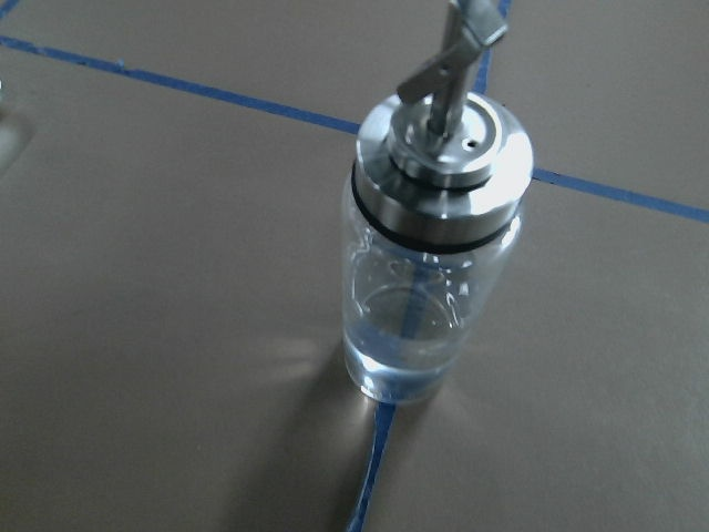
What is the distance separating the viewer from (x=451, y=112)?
0.436ft

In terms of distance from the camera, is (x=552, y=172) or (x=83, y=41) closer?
(x=552, y=172)

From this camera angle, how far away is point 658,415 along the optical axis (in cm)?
27.8

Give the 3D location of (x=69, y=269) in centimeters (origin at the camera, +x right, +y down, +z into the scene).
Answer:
(-17.3, 0.3, 30.9)

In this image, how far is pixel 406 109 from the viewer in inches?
5.63

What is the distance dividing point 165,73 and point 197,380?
24.4 centimetres

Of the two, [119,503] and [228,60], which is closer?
[119,503]

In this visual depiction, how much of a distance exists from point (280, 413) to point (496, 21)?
0.722ft

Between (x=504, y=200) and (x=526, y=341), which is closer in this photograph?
(x=504, y=200)

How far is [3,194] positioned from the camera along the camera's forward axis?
0.334 metres

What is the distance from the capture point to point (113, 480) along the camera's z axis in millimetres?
255

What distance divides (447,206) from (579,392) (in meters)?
0.194

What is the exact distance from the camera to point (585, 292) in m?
0.312

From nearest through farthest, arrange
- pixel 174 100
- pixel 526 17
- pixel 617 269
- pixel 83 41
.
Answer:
1. pixel 617 269
2. pixel 174 100
3. pixel 83 41
4. pixel 526 17

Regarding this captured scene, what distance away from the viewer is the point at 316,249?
12.62 inches

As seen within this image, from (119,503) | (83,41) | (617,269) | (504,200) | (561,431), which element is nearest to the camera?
(504,200)

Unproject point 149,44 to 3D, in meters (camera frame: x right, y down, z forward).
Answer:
(-0.164, -0.174, 0.406)

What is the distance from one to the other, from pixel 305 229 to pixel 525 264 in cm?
14.0

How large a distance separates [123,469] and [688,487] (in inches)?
11.30

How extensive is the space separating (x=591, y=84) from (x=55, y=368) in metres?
0.415

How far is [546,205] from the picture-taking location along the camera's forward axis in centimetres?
34.1

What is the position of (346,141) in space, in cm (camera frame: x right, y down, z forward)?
(-0.7, -8.7, 36.3)

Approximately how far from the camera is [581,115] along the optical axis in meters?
0.381
